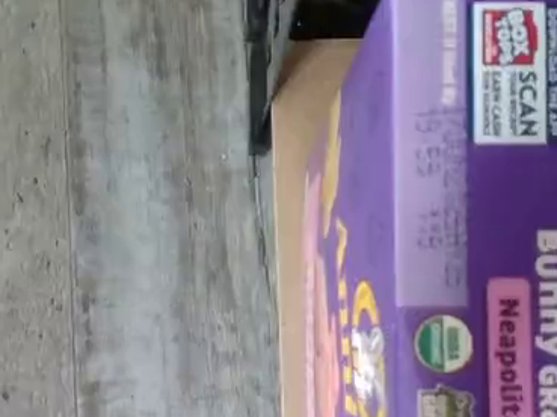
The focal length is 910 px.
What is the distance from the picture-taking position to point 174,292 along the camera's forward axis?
0.423 m

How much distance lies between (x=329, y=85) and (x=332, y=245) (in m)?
0.145

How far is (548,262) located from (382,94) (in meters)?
0.042

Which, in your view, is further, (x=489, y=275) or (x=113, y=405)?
(x=113, y=405)

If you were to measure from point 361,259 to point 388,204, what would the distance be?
0.028m

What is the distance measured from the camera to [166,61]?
438mm

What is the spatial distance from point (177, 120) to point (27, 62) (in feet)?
0.242

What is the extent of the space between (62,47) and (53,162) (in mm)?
55

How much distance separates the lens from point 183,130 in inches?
17.10

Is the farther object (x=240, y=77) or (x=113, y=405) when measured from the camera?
(x=240, y=77)

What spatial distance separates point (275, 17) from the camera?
318 mm

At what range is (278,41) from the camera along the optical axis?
307 millimetres

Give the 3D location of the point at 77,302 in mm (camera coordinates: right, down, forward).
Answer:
(-93, 43, 418)

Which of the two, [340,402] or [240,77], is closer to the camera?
[340,402]

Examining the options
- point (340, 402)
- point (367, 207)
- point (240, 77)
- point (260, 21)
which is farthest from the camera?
point (240, 77)

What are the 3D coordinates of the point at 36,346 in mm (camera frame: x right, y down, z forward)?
(-110, 63, 413)

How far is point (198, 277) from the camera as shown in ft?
1.394

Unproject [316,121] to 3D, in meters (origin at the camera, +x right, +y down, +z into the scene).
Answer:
(0.015, -0.034, 0.360)

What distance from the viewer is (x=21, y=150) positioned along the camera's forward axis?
426 millimetres

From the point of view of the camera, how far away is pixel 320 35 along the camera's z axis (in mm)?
366

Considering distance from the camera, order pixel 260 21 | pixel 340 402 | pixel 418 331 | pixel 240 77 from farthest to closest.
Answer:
pixel 240 77 → pixel 260 21 → pixel 340 402 → pixel 418 331

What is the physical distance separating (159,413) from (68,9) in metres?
0.193

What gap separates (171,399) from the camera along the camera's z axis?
41.5cm
